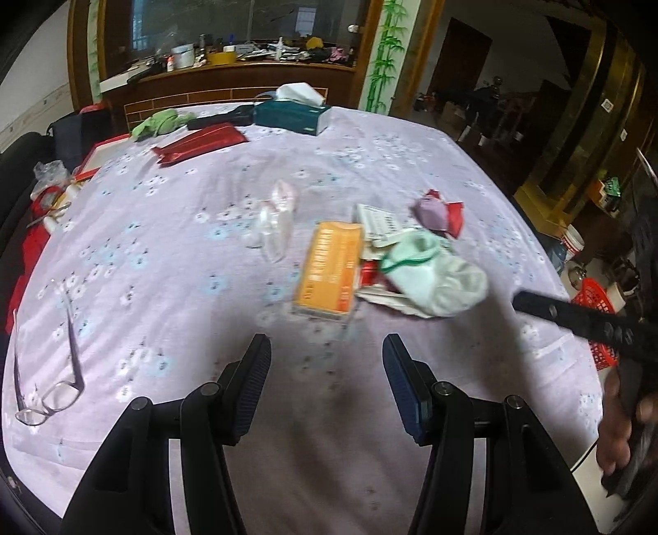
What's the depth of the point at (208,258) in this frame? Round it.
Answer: 25 centimeters
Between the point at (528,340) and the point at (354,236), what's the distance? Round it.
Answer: 26 centimeters
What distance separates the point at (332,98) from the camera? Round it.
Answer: 90 centimeters
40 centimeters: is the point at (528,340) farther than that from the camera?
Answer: no
